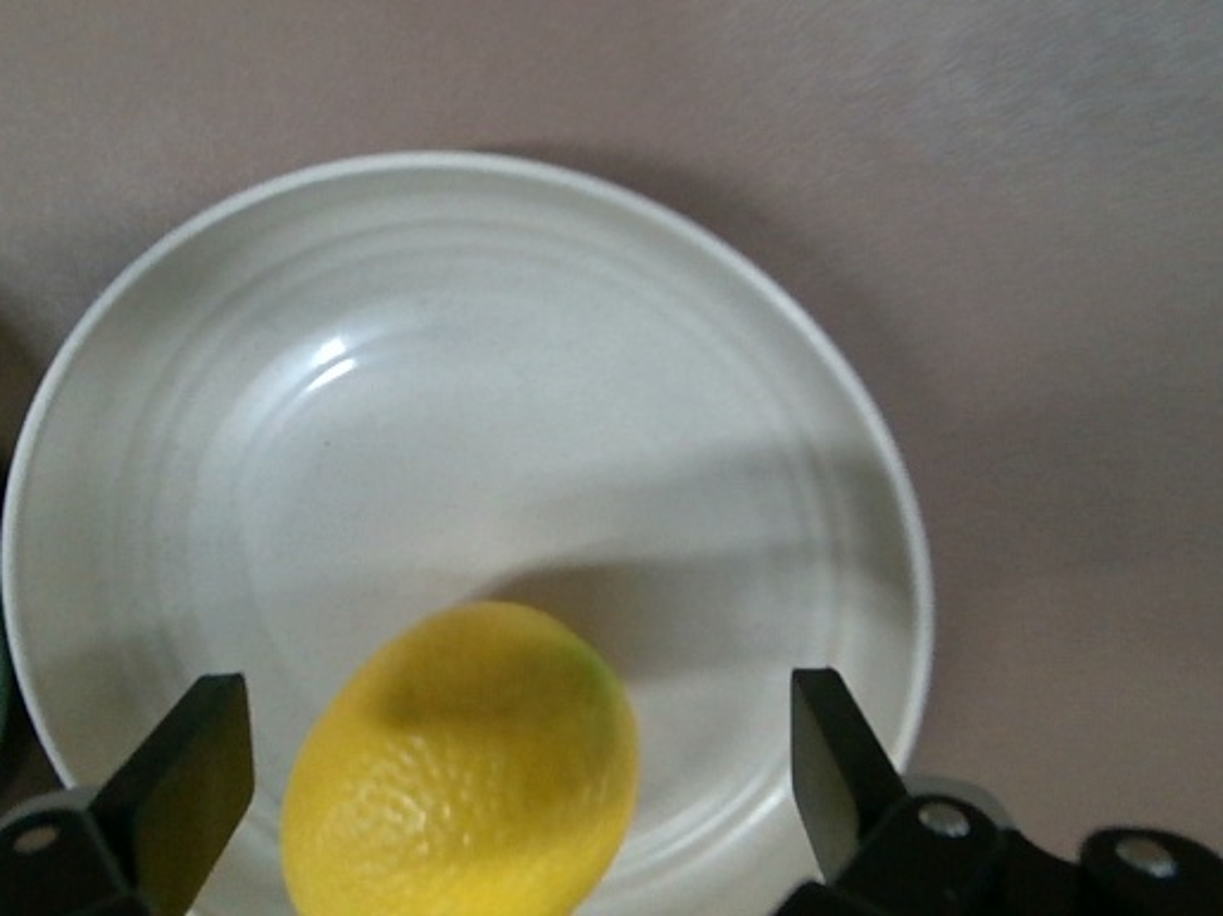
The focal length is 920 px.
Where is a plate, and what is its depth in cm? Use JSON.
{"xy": [460, 393], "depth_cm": 20.2}
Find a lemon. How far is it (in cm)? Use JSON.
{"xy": [460, 786], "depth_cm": 15.7}
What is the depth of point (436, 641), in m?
0.179
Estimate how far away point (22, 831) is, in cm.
10.2
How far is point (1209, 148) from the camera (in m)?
0.185
